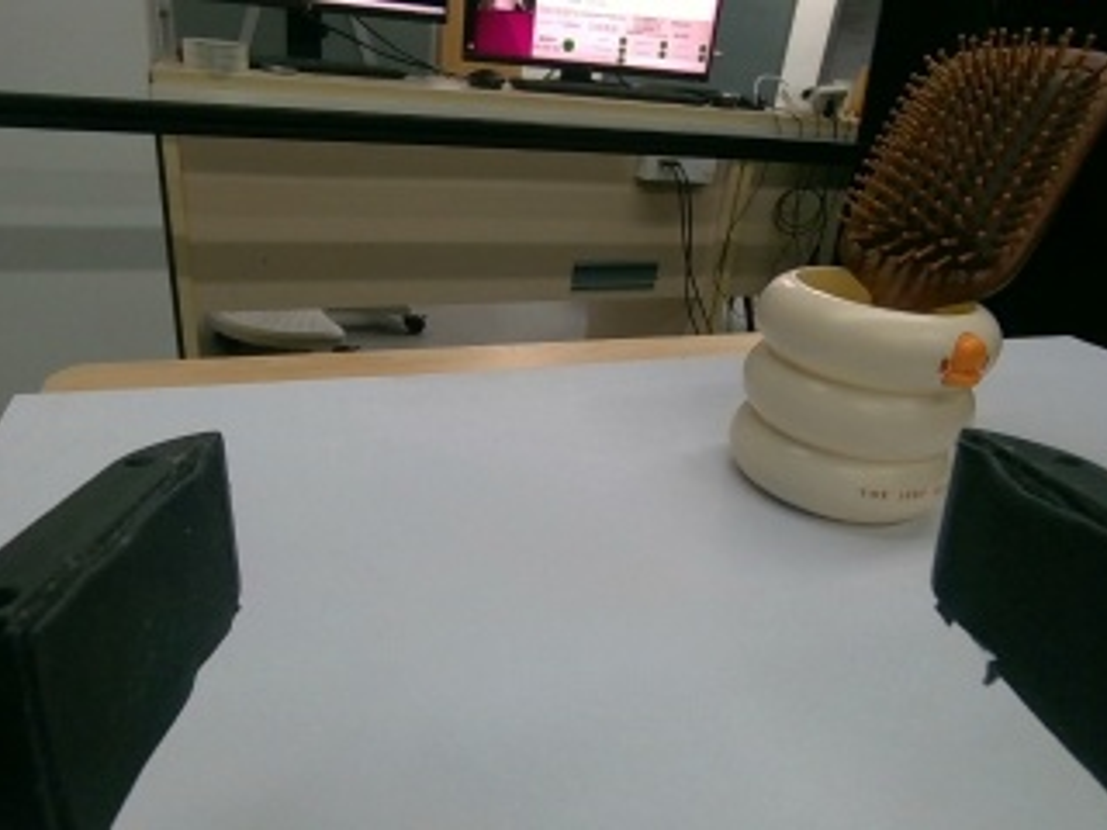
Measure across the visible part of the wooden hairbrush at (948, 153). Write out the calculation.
Real size ≈ 8.4 cm
Edges: (890, 121), (1053, 212)
Size in pixels = √((1053 - 890)² + (212 - 121)²) = 187 px
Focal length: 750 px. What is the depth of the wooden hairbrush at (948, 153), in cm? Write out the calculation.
Distance = focal length × real size / size in pixels = 750 × 8.4 / 187 = 33.7 cm
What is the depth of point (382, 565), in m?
0.289
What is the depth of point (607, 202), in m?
1.592
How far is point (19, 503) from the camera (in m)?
0.307
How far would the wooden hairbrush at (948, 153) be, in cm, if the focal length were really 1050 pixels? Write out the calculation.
Distance = focal length × real size / size in pixels = 1050 × 8.4 / 187 = 47.2 cm
